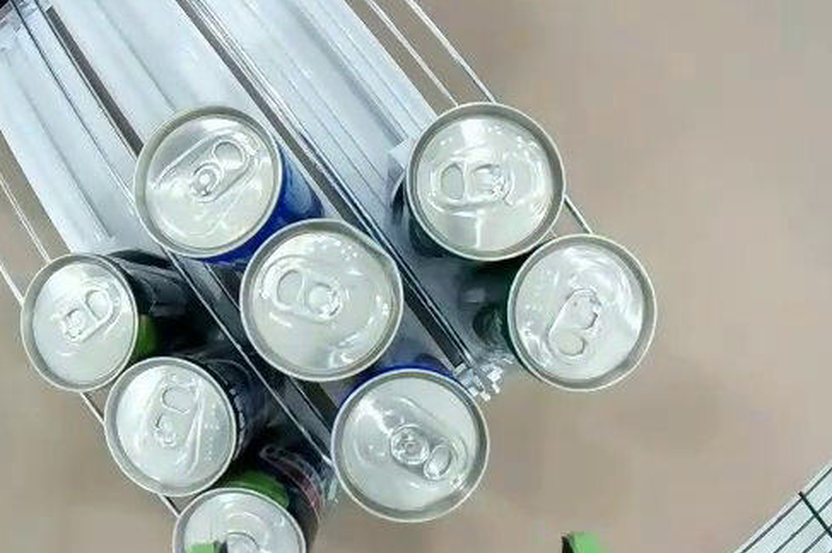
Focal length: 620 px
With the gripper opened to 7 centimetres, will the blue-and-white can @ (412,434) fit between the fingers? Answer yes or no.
Yes
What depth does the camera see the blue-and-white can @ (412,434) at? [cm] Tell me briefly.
I'd estimate 19.7 centimetres.
